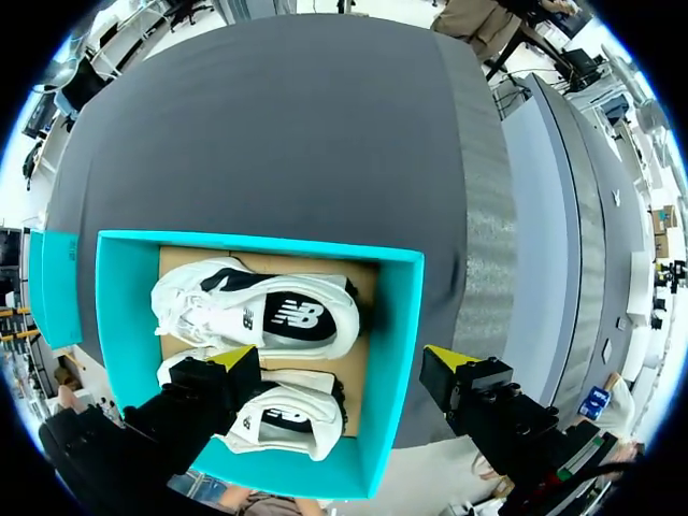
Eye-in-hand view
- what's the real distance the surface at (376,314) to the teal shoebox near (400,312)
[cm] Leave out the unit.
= 9.3
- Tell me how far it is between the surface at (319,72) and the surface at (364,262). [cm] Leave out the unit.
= 36.2
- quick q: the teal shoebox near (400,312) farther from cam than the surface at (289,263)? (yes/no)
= no
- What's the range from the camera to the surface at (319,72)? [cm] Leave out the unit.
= 31.0
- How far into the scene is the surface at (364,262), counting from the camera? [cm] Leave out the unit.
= 30.1
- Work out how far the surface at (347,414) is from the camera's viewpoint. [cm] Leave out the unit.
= 29.4
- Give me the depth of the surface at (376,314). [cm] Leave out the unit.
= 28.2
